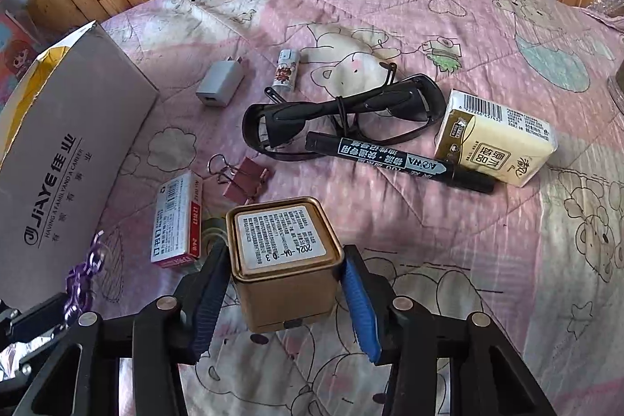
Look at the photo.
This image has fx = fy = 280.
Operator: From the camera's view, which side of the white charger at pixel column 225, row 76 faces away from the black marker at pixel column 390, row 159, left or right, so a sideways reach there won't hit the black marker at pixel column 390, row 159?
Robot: left
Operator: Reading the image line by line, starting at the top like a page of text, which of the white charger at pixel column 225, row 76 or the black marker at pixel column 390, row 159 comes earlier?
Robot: the white charger
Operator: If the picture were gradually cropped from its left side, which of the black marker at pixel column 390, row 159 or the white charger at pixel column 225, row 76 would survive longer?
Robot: the black marker
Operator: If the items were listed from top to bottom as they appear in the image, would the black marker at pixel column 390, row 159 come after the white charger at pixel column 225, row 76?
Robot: yes
